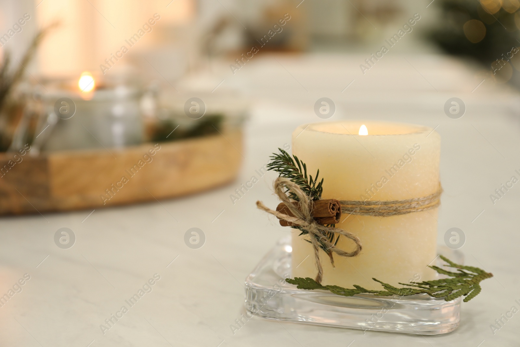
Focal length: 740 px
At full length, the fir sprig @ (x=430, y=288) measures close to 0.10 m.
At full length, the twine string wrapped around candle @ (x=348, y=208) measures close to 0.09 m.
At full length, the square glass base @ (x=345, y=307) measures close to 0.11 m.
Along the camera's viewing axis, the square glass base @ (x=345, y=307) is 0.36 m out.
The real width of the cinnamon stick @ (x=317, y=211) is roughly 0.01 m.
In the real scene, the fir sprig @ (x=430, y=288) and the twine bow @ (x=309, y=222) are separated by 0.07 m, point to point.
From the square glass base @ (x=345, y=307) to the cinnamon stick @ (x=317, y=211) it is 0.05 m.
